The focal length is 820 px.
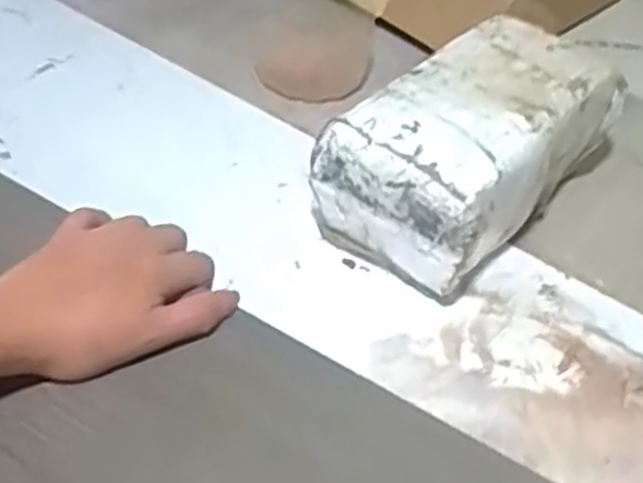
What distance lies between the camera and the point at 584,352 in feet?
1.78

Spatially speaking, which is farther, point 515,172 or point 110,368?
point 515,172

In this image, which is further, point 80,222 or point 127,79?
point 127,79

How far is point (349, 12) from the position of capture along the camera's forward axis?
2.465ft

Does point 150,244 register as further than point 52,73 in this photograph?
No

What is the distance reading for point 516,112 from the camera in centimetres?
53.9

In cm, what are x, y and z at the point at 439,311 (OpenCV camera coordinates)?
(7.9, 4.7, 55.4)

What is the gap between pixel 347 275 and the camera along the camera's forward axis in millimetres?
574

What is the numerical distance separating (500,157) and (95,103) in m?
0.36

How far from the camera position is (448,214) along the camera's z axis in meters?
0.50

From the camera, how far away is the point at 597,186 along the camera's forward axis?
2.247 feet

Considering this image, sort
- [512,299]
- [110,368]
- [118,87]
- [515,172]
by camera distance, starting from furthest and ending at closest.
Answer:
[118,87] > [512,299] > [515,172] > [110,368]

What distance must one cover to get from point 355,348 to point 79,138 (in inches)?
11.66

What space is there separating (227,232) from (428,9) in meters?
0.71

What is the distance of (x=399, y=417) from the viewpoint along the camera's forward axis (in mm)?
409

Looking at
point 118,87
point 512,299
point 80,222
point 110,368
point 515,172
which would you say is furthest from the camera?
point 118,87

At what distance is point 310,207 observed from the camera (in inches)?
24.46

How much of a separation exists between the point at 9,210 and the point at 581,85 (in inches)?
15.58

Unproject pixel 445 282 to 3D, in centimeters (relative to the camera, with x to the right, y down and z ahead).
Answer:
(8.1, 2.7, 53.4)

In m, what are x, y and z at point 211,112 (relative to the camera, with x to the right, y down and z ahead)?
(-0.094, -0.111, 0.703)

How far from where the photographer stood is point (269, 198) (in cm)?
62.5

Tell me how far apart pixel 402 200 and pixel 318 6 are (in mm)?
317

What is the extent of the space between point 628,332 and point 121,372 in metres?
0.34
